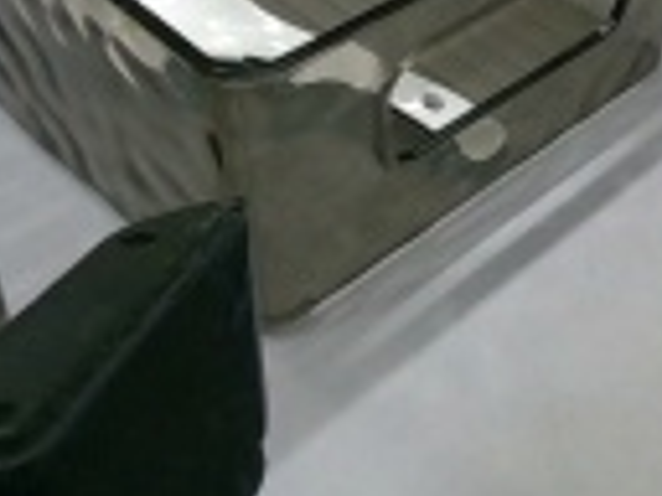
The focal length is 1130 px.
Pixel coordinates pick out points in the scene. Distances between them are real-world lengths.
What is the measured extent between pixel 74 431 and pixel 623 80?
261 millimetres

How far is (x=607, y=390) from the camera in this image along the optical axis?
24.7 cm

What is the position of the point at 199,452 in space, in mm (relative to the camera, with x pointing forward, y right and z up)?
(89, -9, -15)

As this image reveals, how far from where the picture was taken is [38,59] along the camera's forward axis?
27.1 cm

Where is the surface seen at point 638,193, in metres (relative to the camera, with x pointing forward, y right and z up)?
(0.287, 0.081, 0.014)

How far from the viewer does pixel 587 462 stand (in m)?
0.235

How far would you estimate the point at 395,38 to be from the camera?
222 millimetres

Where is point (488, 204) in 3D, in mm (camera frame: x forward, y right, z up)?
(285, 41, 11)

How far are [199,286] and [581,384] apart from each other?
0.571 feet

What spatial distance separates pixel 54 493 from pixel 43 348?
0.038 feet

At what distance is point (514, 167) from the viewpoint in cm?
29.2

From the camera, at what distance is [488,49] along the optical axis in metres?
0.322

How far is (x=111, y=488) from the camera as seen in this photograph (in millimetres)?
76

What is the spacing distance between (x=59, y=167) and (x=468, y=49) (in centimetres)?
11.3

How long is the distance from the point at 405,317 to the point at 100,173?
79 millimetres

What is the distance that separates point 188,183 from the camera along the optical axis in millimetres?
242

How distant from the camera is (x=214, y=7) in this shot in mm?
317
